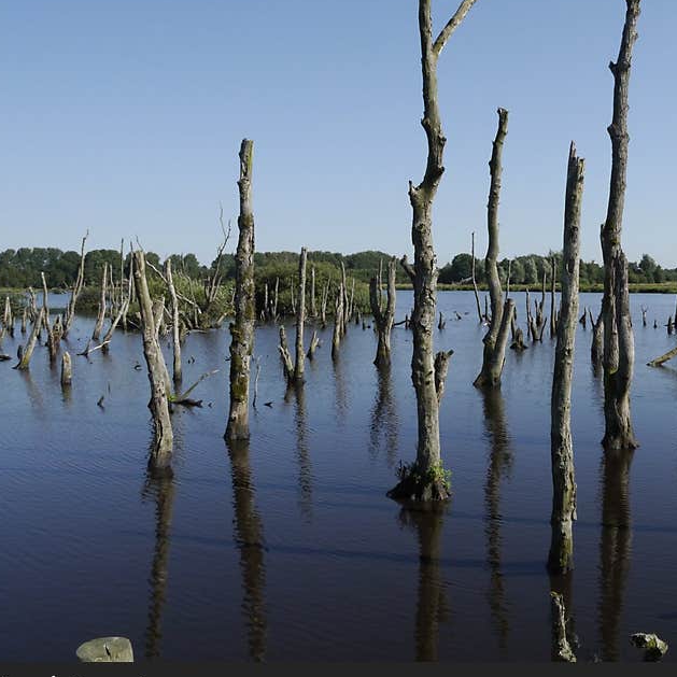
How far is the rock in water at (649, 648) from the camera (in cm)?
646.5
